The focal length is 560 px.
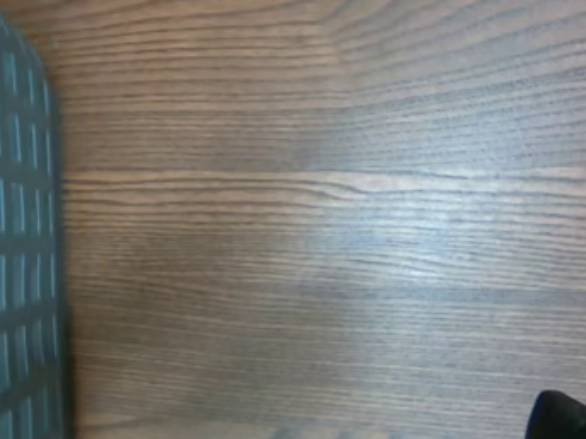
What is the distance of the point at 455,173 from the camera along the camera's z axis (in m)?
0.356

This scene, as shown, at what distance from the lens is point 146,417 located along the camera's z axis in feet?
1.168

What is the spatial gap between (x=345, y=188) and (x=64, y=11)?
228mm

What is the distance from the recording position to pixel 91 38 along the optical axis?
367 millimetres

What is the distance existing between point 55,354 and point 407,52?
29.1cm

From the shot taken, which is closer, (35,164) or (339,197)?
(35,164)

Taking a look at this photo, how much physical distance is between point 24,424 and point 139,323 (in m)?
0.102

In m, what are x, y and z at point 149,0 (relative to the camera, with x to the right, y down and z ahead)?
(-0.097, -0.148, 0.367)

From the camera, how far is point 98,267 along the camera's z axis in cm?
36.0

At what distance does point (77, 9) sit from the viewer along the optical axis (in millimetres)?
368

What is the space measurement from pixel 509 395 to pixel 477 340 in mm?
37

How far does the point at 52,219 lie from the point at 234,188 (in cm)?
11.8

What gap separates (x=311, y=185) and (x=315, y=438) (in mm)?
160

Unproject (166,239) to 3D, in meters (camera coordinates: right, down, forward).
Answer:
(-0.084, 0.014, 0.360)

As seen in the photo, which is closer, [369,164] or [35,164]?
[35,164]

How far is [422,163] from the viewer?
0.357m

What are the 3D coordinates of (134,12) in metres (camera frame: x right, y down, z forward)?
(-0.108, -0.140, 0.367)

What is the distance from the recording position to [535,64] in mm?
358

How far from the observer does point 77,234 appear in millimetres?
362

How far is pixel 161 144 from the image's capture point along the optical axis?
362 mm

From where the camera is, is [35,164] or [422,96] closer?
[35,164]
